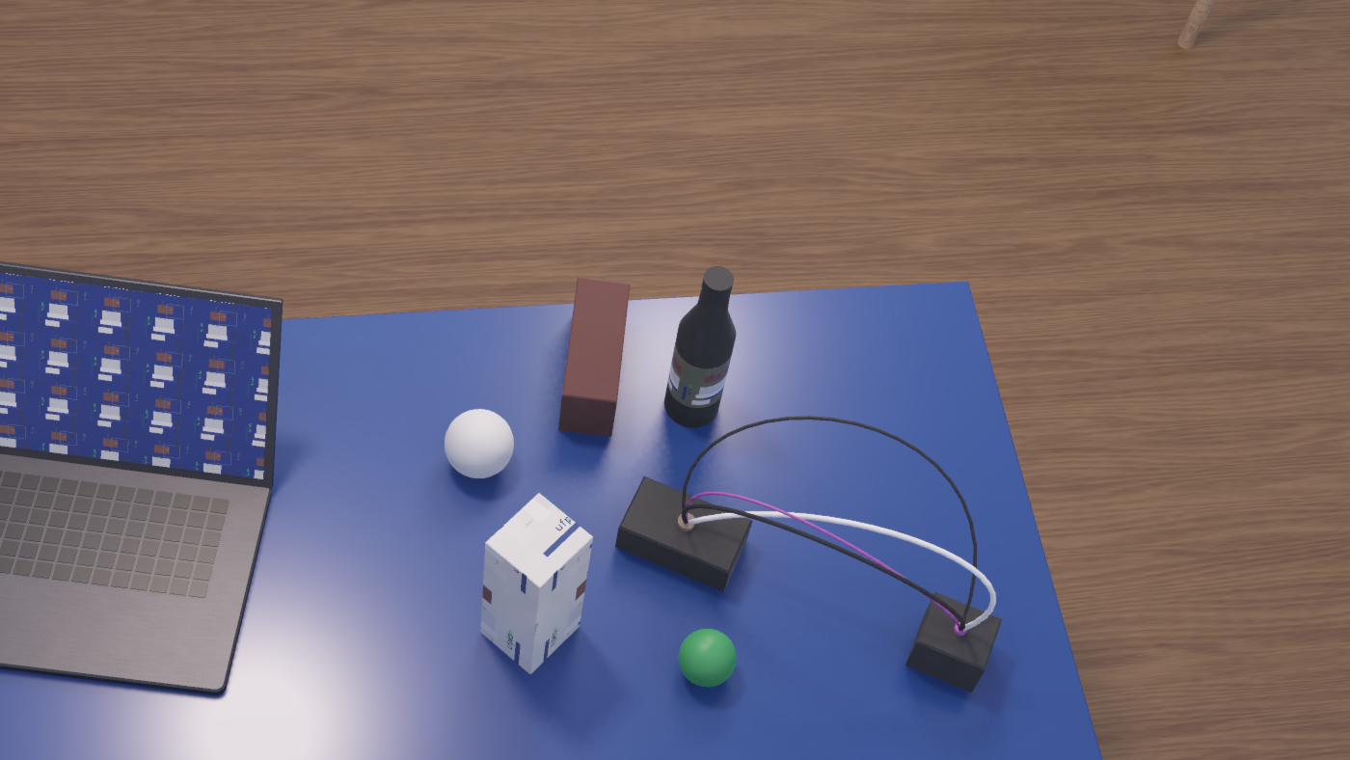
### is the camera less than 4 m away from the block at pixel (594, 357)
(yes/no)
yes

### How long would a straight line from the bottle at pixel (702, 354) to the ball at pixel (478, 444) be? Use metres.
0.24

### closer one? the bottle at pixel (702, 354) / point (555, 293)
bottle at pixel (702, 354)

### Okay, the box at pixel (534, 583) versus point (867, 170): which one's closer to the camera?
box at pixel (534, 583)

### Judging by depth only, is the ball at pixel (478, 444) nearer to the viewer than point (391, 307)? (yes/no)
yes

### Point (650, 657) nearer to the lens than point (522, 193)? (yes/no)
yes

